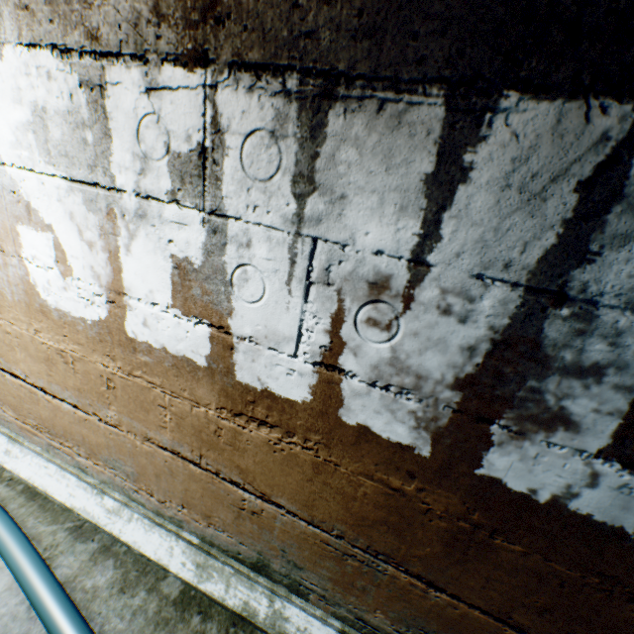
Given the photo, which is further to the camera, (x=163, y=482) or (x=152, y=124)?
(x=163, y=482)

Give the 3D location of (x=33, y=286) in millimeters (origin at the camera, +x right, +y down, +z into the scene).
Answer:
(-1125, -120, 1257)

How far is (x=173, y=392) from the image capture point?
116cm

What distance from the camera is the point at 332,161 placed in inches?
27.6

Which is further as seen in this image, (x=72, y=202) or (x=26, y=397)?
(x=26, y=397)

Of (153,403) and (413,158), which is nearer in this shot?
(413,158)

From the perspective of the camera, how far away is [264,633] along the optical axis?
1.31m

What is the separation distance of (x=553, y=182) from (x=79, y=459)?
2.14 metres

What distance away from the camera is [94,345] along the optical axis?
1.24 m

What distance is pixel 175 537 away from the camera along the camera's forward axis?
1.46 m

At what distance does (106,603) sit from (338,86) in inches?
78.9

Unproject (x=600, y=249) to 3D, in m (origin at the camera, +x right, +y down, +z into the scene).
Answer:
(0.52, -0.12, 0.58)

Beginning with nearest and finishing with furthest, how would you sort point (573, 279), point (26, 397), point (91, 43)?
point (573, 279)
point (91, 43)
point (26, 397)

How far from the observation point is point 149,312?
1067mm

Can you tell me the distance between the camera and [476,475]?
32.5 inches

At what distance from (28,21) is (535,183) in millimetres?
1347

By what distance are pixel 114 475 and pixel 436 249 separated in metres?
1.74

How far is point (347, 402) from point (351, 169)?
23.6 inches

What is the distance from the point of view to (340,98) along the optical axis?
66cm

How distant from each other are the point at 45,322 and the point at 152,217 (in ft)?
2.64

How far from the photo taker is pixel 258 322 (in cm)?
92

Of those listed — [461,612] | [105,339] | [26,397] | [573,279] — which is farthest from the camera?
[26,397]

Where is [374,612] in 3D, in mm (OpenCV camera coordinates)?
(211, 1077, 1154)
